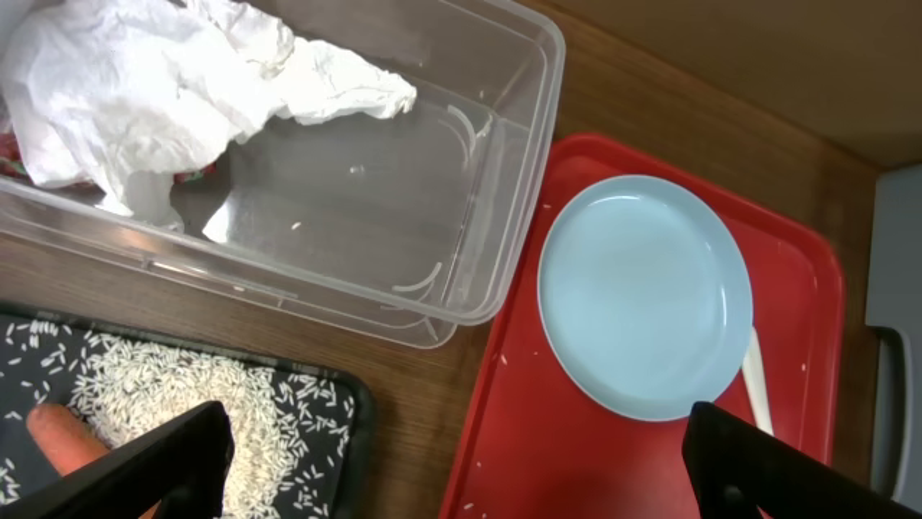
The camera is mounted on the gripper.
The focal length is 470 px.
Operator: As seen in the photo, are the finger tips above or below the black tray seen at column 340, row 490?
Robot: Above.
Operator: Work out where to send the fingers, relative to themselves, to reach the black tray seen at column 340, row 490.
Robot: Left 0.076 m / down 0.186 m / forward 0.128 m.
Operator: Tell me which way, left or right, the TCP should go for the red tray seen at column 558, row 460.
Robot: Right.
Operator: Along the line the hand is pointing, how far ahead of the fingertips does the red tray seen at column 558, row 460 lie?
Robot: Around 0.164 m.
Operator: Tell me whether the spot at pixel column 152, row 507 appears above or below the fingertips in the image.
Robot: Below.
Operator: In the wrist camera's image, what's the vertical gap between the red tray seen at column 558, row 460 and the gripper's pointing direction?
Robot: Down 0.200 m.
